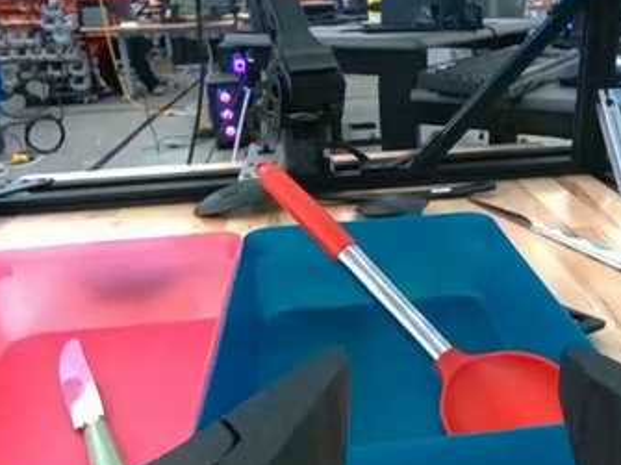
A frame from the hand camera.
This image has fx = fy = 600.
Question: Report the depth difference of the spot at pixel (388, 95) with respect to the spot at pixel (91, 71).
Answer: Roughly -2941 mm.

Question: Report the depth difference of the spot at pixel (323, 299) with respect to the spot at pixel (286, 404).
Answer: Roughly 408 mm.

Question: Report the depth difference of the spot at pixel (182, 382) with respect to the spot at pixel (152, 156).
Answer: Roughly -2622 mm.

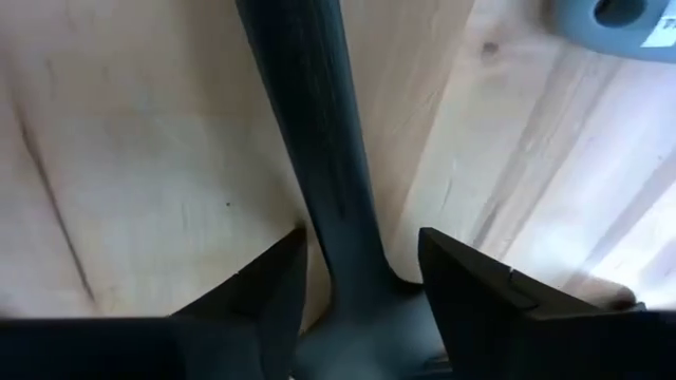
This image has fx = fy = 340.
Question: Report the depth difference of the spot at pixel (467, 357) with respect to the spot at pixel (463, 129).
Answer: Roughly -23 mm.

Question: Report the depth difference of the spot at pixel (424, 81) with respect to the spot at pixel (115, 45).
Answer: Roughly 21 mm.

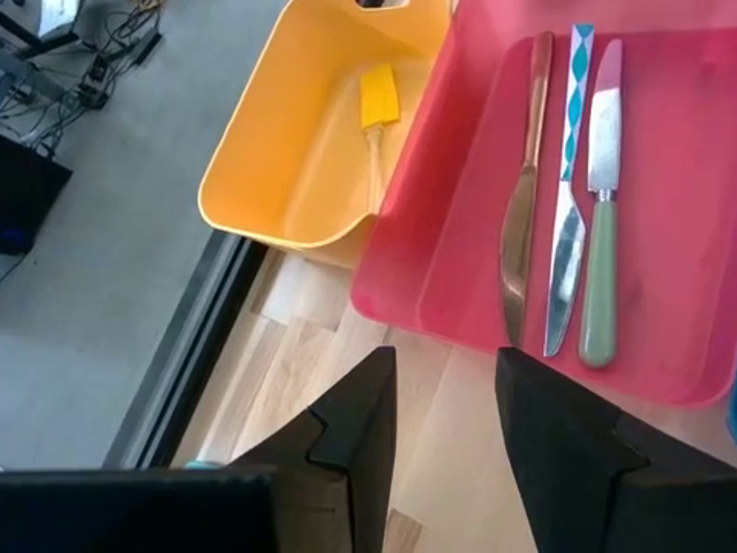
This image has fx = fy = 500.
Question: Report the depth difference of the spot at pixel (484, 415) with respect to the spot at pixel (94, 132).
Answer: Roughly -2185 mm.

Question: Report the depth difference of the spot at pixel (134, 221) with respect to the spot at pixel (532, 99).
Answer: Roughly 1742 mm.

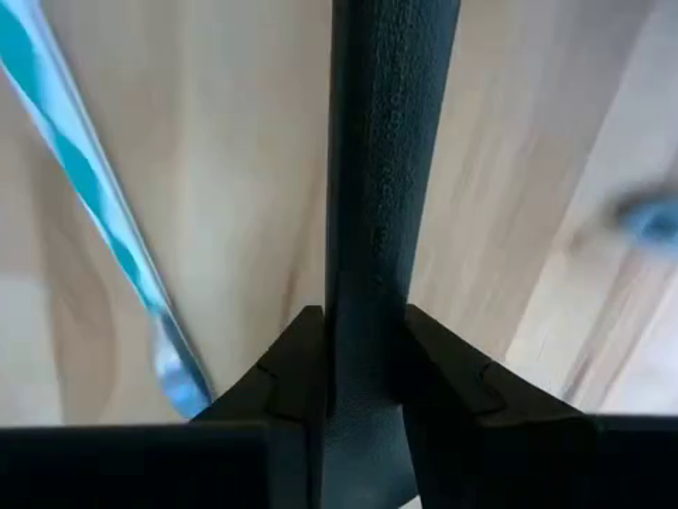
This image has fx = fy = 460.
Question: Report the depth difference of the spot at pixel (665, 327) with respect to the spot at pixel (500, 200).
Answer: Roughly 38 mm.

